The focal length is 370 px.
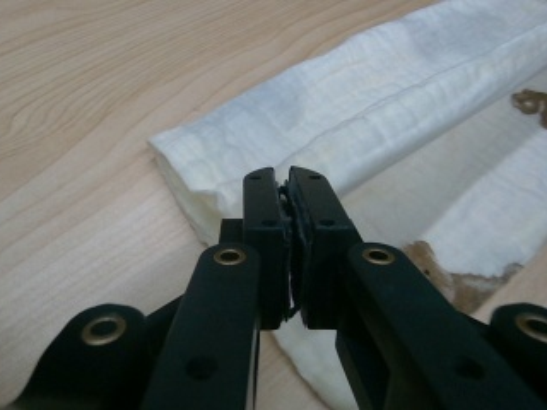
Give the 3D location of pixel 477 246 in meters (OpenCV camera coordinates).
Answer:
(0.097, 0.020, 0.182)

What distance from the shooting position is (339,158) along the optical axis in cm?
17.1

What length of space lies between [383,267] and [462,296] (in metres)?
0.117

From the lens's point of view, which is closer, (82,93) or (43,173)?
(43,173)

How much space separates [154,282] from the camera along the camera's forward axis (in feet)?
0.500

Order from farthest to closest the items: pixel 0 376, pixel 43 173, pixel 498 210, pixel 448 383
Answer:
pixel 498 210 > pixel 43 173 > pixel 0 376 > pixel 448 383

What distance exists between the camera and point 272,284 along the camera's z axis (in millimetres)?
84

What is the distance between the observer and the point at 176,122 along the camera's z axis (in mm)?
196

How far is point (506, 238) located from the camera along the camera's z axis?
0.187 meters

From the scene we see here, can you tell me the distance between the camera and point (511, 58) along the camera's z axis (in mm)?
216

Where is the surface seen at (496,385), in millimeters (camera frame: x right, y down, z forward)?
(28, 23, 49)

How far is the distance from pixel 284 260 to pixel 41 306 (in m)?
0.113

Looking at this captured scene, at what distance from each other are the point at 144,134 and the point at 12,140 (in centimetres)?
6.4

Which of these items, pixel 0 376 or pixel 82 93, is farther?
pixel 82 93

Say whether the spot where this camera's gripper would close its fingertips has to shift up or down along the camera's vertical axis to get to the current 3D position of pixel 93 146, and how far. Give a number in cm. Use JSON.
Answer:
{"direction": "up", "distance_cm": 3.2}

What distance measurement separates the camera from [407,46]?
0.791 feet

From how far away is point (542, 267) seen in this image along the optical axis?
18.1cm

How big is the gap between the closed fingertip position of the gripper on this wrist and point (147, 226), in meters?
0.081

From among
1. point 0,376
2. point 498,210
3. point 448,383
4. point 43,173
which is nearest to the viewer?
point 448,383

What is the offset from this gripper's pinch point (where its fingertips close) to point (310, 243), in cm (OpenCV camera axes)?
(0.4, 0.7, -2.8)

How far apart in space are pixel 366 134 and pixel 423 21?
0.433 ft

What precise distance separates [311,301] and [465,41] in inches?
9.63

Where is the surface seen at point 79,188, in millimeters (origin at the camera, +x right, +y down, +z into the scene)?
(-91, -8, 169)

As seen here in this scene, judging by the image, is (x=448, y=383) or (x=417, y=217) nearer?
(x=448, y=383)

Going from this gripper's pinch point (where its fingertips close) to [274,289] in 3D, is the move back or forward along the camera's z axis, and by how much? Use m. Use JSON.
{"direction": "back", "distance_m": 0.028}

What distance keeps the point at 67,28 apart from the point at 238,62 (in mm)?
108

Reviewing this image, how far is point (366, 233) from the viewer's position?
6.99 inches
